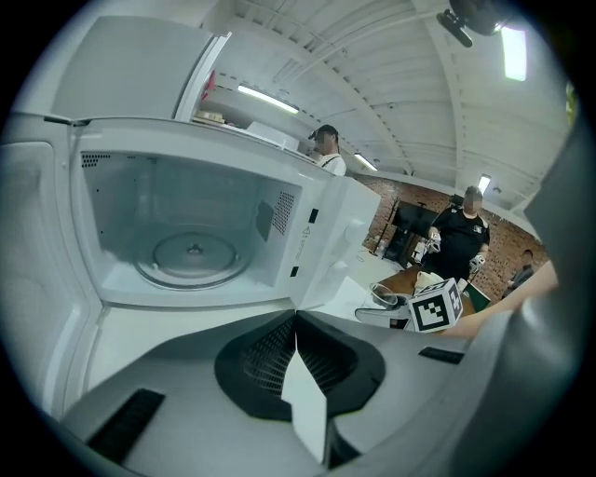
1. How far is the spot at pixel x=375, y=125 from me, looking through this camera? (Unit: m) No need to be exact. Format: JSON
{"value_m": 2.1}
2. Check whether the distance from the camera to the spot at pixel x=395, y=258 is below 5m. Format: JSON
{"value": true}
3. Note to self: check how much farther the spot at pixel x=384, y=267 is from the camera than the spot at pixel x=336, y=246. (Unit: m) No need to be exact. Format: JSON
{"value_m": 2.7}
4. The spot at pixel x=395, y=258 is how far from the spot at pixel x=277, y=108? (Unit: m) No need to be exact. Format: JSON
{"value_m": 5.0}
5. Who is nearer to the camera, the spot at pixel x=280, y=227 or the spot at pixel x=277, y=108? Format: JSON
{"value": "spot at pixel x=280, y=227"}
